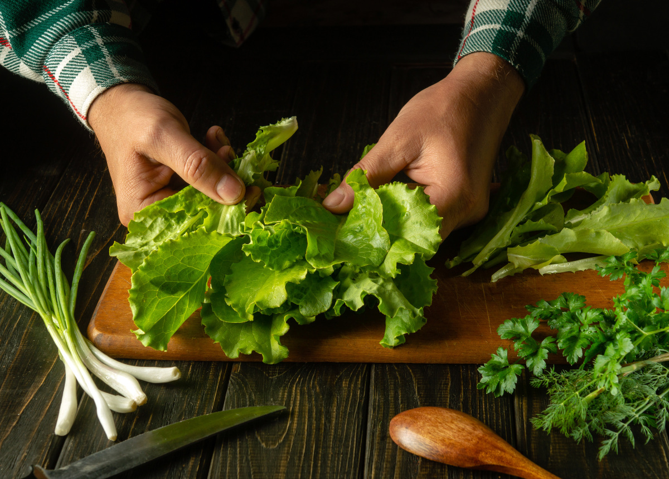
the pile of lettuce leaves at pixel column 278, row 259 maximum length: 23.7 centimeters.
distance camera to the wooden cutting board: 66.3 centimeters.
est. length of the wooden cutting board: 42.5 centimeters.
